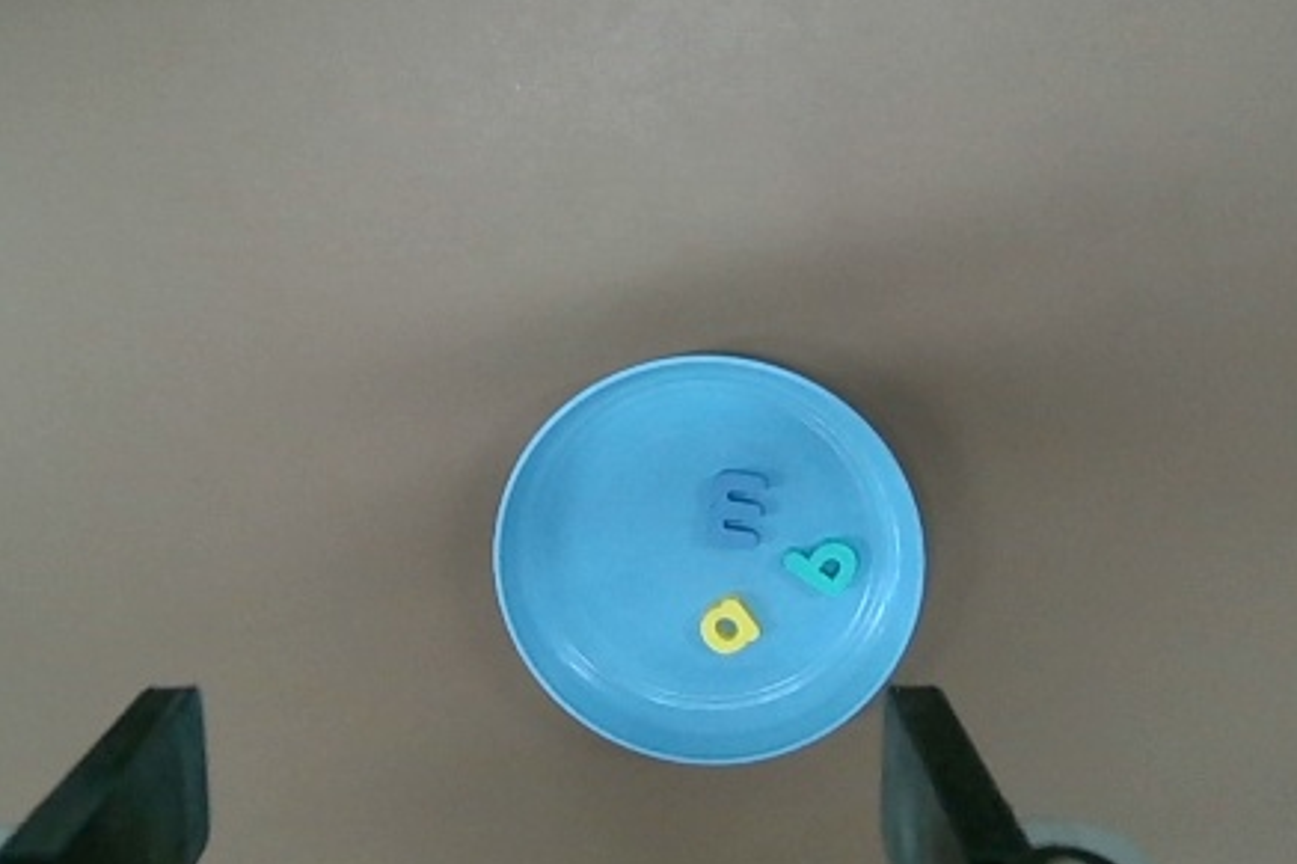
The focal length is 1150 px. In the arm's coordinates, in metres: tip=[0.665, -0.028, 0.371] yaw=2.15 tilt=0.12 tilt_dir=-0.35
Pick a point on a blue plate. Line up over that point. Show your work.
Blue plate: at (612, 565)
Spot straight below the gripper: (675, 282)
Offset right in the image ≈ -0.032 m
Offset up in the image ≈ -0.136 m
Image right, in the arm's axes = (cos(yaw), sin(yaw)) = (cos(2.15), sin(2.15)) = (-0.547, 0.837)
Image up, in the arm's axes = (-sin(yaw), cos(yaw)) = (-0.837, -0.547)
Move = offset right × image right + offset up × image up = -0.032 × (-0.547, 0.837) + (-0.136) × (-0.837, -0.547) = (0.131, 0.048) m
Target = tip + move = (0.665, -0.028) + (0.131, 0.048) = (0.796, 0.020) m
Distance to move = √(0.131² + 0.048²) = 0.140 m
Lined up before moving (within 0.02 m)? 0.140 ≥ 0.02, so no
